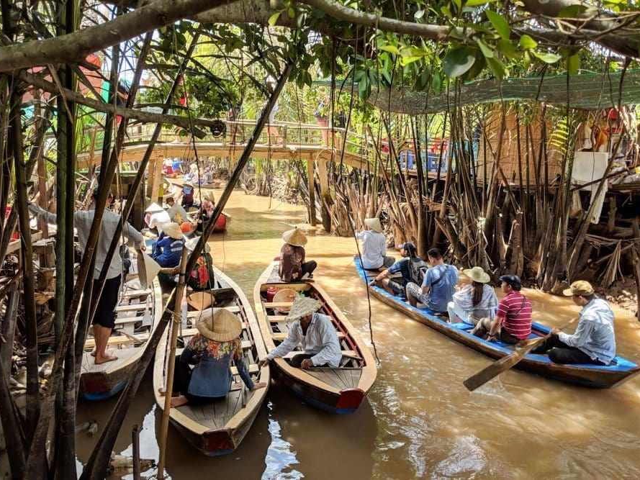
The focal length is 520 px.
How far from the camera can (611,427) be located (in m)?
5.06

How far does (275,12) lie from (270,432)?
3.74 metres

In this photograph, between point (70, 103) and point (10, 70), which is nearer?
point (10, 70)

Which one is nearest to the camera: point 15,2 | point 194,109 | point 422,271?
point 15,2

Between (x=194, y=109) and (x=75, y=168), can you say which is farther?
(x=194, y=109)

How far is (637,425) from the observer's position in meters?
5.09

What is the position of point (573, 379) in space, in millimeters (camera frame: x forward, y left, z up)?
(5633, -2678, -1477)

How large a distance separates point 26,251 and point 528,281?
839cm

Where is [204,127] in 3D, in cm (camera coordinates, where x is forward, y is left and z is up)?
(276, 61, 60)

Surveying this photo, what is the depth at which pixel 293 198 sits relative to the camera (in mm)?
21586

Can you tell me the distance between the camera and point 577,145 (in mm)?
9254

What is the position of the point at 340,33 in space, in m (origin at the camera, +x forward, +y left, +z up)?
(2.88, -0.11, 1.13)

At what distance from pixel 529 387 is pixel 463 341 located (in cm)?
107

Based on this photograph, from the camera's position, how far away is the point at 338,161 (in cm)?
1455

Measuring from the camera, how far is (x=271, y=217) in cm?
1843

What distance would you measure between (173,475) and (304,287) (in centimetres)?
405

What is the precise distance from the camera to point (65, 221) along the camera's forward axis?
2.82 meters

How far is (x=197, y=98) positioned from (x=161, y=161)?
32.9 feet

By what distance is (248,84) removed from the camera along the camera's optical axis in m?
4.73

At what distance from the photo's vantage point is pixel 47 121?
277cm

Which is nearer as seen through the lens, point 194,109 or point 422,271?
point 194,109

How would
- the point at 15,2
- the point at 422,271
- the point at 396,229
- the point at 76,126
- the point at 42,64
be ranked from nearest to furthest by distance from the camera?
1. the point at 42,64
2. the point at 15,2
3. the point at 76,126
4. the point at 422,271
5. the point at 396,229

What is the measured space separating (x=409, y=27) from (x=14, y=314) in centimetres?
323
